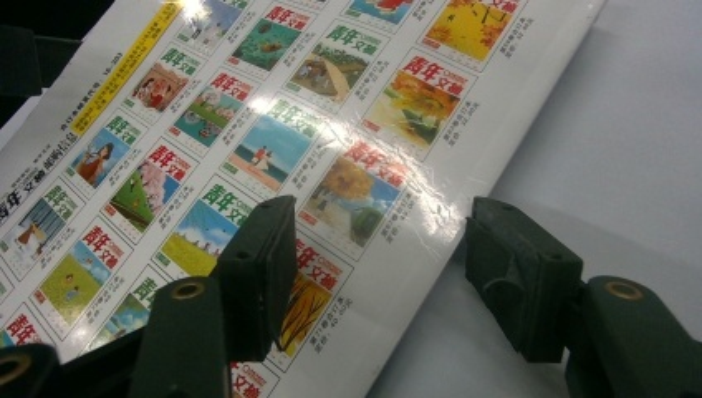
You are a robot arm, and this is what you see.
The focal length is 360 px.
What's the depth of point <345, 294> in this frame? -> Roughly 9.0 centimeters.
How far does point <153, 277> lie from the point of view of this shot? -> Approximately 11.4 centimeters.
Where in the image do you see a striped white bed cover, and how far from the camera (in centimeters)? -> I can't find the striped white bed cover in this picture.
